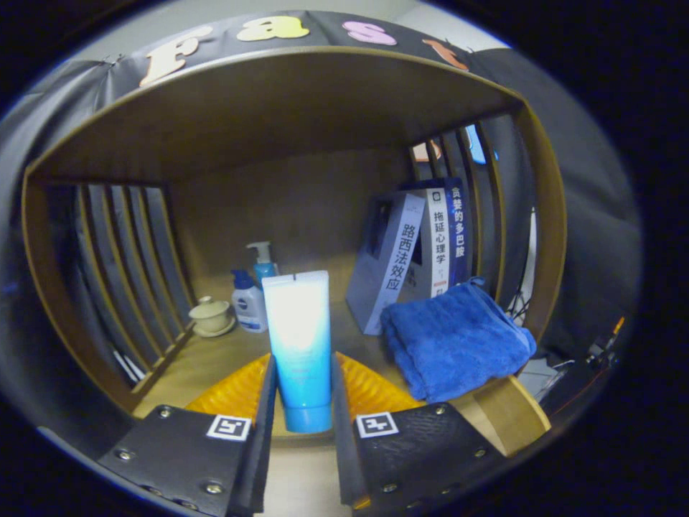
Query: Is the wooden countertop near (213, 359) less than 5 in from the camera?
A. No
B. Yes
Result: A
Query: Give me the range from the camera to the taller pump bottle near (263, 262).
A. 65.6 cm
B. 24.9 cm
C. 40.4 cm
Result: C
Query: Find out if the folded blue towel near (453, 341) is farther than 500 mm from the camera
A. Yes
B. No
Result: B
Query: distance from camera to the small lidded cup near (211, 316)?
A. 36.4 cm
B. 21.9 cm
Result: A
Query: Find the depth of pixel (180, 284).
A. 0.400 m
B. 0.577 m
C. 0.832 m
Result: A
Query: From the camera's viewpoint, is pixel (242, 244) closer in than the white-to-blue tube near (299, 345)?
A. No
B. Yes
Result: A
